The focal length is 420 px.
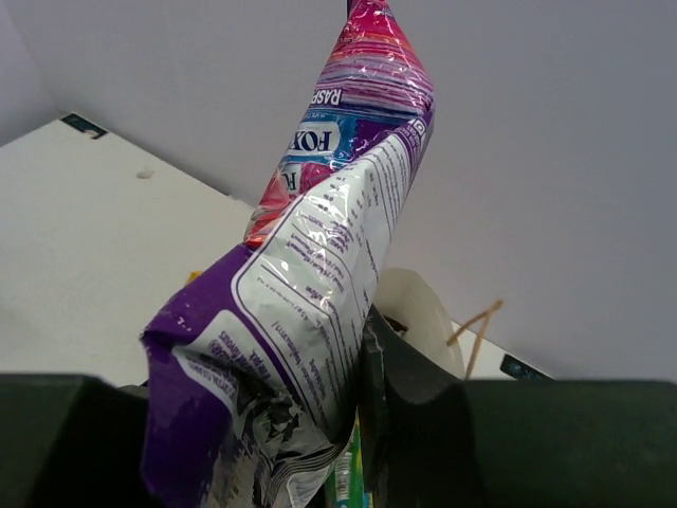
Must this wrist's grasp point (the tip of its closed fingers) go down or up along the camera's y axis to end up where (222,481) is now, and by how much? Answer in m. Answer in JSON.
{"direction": "down", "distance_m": 0.020}

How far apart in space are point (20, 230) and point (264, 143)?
1.431ft

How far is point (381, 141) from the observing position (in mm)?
107

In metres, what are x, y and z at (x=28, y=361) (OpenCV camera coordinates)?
(-0.419, 0.136, 0.552)

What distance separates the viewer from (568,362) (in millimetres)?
606

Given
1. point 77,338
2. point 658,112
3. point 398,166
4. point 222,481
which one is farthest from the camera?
point 77,338

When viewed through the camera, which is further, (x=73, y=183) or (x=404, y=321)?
(x=73, y=183)

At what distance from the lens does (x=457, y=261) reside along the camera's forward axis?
1.938ft

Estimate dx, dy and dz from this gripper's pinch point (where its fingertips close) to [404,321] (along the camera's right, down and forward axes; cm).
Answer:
(7.2, 4.4, 26.3)

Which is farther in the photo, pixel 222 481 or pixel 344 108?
pixel 344 108

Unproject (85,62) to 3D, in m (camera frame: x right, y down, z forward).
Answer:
(-0.462, -0.359, 0.746)

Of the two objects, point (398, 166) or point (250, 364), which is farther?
point (398, 166)

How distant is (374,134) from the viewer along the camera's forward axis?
108 mm

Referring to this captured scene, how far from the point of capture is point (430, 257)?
24.20 inches

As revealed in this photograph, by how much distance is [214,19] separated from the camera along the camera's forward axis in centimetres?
53.9

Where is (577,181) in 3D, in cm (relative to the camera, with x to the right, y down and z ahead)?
(24.9, -8.2, 43.0)

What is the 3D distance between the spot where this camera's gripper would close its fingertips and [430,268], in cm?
50.1

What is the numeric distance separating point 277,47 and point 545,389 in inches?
22.26

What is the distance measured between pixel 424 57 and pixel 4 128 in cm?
86.6

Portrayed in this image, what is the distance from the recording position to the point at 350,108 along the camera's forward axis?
0.113 meters

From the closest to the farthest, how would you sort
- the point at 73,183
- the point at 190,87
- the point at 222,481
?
the point at 222,481 < the point at 190,87 < the point at 73,183

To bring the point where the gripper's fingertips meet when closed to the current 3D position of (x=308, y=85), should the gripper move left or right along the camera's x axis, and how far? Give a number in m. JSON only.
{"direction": "left", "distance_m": 0.033}

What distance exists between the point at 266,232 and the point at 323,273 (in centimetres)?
1.5

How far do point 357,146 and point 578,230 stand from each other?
0.445 meters

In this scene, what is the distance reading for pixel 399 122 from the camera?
0.112 metres

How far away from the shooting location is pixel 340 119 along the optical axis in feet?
0.366

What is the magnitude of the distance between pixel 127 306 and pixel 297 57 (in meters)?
0.431
